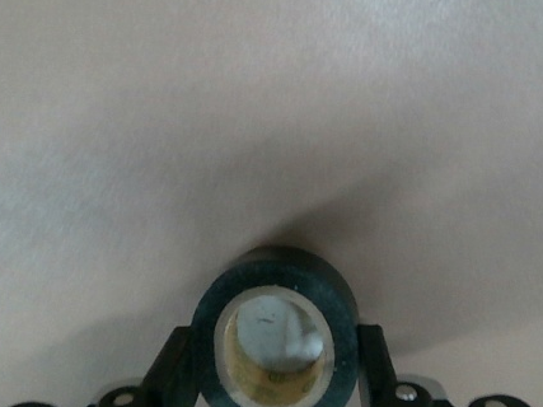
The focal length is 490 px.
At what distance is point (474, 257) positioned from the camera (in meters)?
0.16

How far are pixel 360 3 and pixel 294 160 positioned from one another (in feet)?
0.17

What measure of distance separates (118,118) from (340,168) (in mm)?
73

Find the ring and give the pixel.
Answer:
(275, 269)

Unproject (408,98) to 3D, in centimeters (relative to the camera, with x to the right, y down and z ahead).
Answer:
(4.2, -3.2, 14.6)

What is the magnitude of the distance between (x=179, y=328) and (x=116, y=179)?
0.05 meters

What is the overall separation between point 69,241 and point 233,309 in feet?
0.22

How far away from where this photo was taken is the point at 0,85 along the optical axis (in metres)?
0.16

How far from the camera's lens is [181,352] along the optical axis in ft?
0.47

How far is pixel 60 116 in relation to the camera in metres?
0.16

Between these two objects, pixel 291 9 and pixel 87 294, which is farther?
pixel 87 294

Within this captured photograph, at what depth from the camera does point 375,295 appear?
0.17 m

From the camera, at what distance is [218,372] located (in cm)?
15.0

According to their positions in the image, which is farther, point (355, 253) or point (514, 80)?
point (355, 253)

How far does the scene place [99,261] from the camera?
0.17m

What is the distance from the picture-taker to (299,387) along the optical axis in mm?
155

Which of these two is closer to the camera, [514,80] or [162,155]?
[514,80]

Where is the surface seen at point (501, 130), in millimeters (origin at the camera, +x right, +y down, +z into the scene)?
(71, -22, 145)
